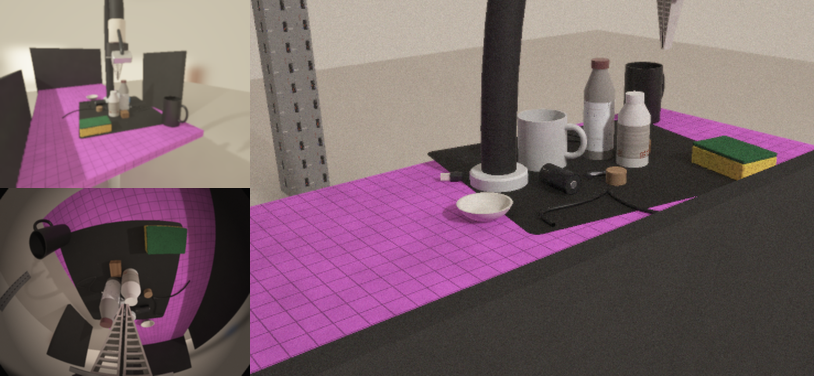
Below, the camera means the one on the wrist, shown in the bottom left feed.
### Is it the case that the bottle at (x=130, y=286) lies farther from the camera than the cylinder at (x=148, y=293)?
no

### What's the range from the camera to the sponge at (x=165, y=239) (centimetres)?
20.1 cm

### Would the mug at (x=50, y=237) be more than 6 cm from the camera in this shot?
yes

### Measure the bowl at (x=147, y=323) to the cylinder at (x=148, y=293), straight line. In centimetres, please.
26.4 cm

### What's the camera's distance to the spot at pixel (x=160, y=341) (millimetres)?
744 mm

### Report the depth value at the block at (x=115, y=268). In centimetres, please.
27.0 cm

